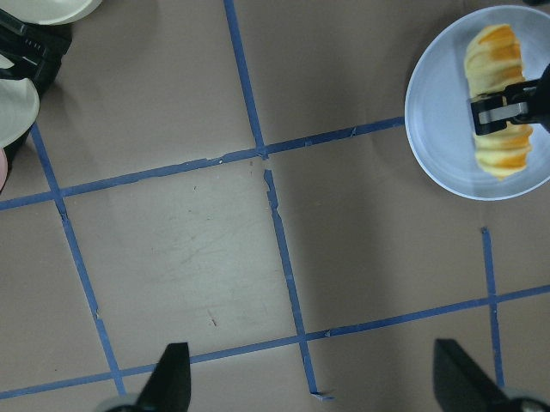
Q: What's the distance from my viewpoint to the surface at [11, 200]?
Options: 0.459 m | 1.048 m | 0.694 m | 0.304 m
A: 0.459 m
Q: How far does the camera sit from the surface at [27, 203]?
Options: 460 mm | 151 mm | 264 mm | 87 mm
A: 460 mm
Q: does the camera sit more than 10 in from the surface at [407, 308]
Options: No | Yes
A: Yes
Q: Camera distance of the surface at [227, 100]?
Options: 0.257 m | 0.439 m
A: 0.439 m
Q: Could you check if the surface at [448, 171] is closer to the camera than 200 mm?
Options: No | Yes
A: No
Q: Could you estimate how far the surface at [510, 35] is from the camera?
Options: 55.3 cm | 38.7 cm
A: 38.7 cm
